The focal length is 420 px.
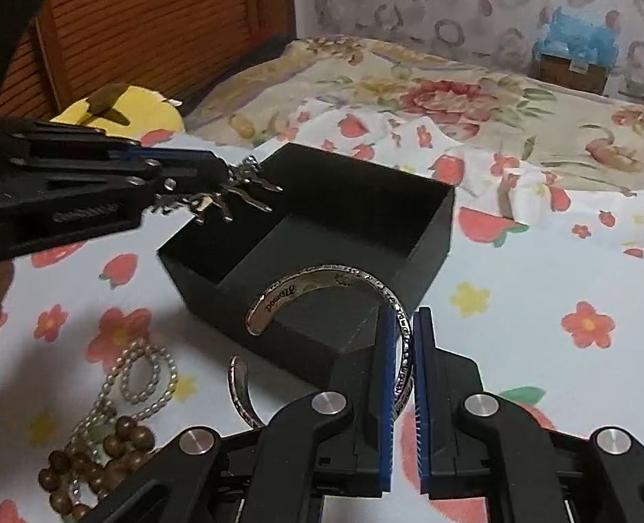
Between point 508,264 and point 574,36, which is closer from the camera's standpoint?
point 508,264

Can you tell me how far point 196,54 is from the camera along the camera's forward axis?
1.08 metres

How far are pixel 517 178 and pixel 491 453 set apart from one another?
65.7cm

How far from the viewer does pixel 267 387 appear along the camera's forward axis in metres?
0.23

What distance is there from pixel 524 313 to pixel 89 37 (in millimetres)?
1014

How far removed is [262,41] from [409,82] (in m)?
0.52

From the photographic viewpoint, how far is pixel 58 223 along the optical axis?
0.12m

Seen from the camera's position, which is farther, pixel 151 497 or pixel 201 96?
pixel 201 96

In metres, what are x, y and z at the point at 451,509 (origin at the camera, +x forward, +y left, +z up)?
(0.166, -0.054, -0.117)

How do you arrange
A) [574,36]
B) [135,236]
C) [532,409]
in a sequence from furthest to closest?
[574,36] → [135,236] → [532,409]

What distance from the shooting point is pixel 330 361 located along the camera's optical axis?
184 mm

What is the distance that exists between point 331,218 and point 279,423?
237 millimetres

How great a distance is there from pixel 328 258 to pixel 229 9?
1154mm

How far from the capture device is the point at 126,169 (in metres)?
0.15

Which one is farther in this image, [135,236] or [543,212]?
[543,212]

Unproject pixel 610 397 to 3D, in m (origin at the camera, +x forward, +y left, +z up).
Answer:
(0.183, -0.151, -0.080)

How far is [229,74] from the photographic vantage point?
3.735 feet

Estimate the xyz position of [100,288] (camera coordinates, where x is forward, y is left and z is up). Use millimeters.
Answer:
(299, 175, -25)

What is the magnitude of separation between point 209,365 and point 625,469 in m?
0.23

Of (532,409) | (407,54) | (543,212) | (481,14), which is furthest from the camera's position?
(481,14)

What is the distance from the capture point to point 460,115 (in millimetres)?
992

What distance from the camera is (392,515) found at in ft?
0.56

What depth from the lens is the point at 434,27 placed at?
1.80m
